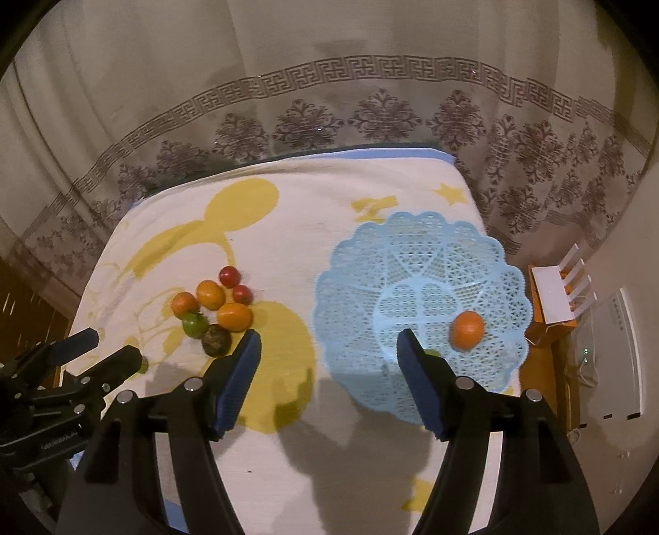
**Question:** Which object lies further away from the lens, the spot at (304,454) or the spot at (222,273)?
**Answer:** Between the spot at (304,454) and the spot at (222,273), the one lying at greater depth is the spot at (222,273).

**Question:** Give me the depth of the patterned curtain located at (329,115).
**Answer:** From the viewpoint of this photo, the patterned curtain located at (329,115) is 43.2 centimeters away.

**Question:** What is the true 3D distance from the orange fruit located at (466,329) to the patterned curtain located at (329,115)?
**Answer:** Measured in 3D, the distance from the orange fruit located at (466,329) to the patterned curtain located at (329,115) is 44.1 centimeters.

